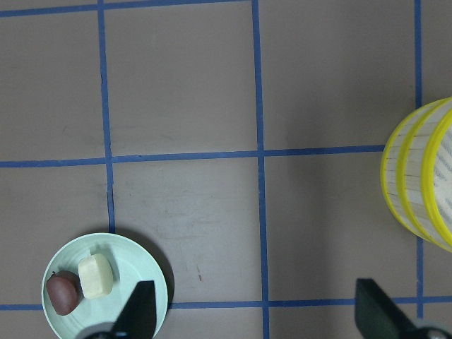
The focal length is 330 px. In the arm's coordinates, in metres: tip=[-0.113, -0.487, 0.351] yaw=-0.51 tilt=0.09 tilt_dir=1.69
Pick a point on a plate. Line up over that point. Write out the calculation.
Plate: at (132, 264)
Where the gripper would land: (247, 198)
Error right in the image ≈ -0.187 m
Error up in the image ≈ -0.104 m
Image right, in the arm's axes = (cos(yaw), sin(yaw)) = (cos(-0.51), sin(-0.51)) = (0.873, -0.488)
Image up, in the arm's axes = (-sin(yaw), cos(yaw)) = (0.488, 0.873)
Move = error right × image right + error up × image up = -0.187 × (0.873, -0.488) + (-0.104) × (0.488, 0.873) = (-0.214, 0.000) m
New position = tip + move = (-0.113, -0.487) + (-0.214, 0.000) = (-0.327, -0.487) m
Length of the move = √((-0.214)² + 0.000²) = 0.214 m
Already lined up (within 0.02 m)? 0.214 ≥ 0.02, so no
